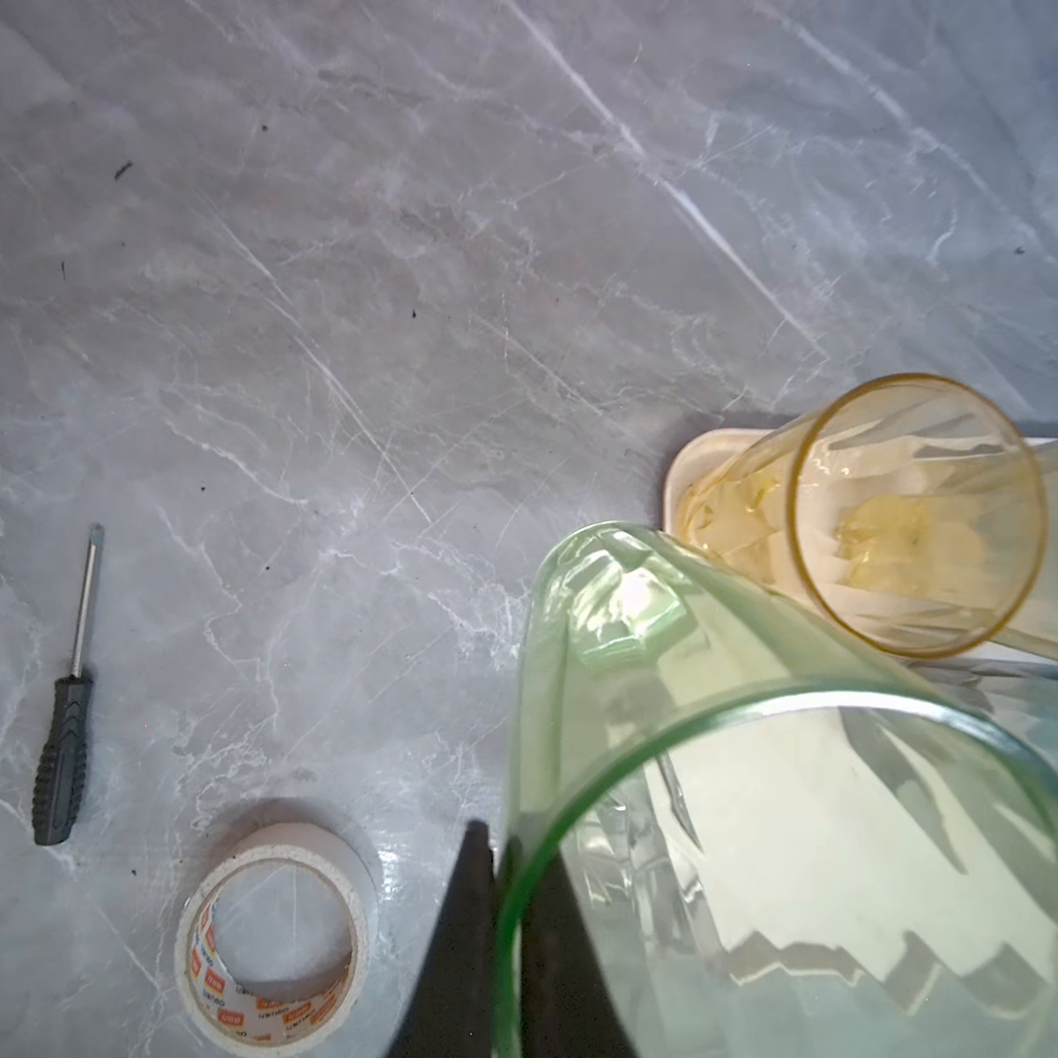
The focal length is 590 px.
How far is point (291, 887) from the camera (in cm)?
30.6
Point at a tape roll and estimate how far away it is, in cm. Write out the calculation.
Location: (257, 1026)
Opposite edges: (181, 918), (368, 960)
Span in pixels = √((368 - 181)² + (960 - 918)²) = 192 px
Real span ≈ 9.0 cm
Distance from the camera = focal length · real span / span in pixels = 590 · 9.0 / 192 = 27.7 cm
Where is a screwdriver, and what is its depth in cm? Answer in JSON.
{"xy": [57, 795], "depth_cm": 28.8}
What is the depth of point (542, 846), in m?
0.08
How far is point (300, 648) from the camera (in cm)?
31.2
